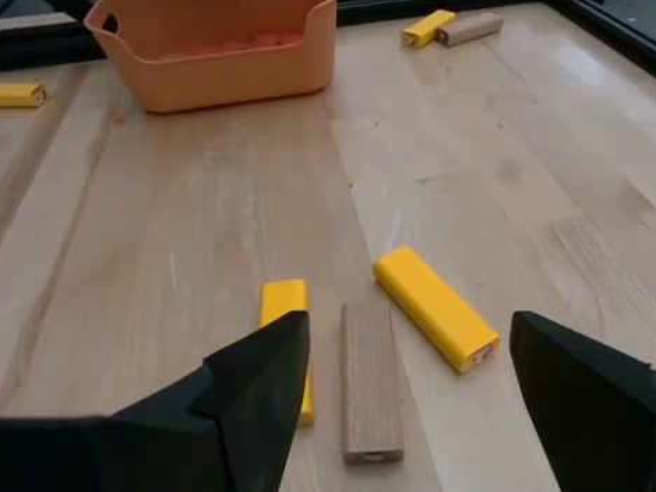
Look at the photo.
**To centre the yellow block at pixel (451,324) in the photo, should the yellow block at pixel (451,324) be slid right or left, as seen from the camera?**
Left.

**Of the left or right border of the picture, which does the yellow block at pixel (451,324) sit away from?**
Left.

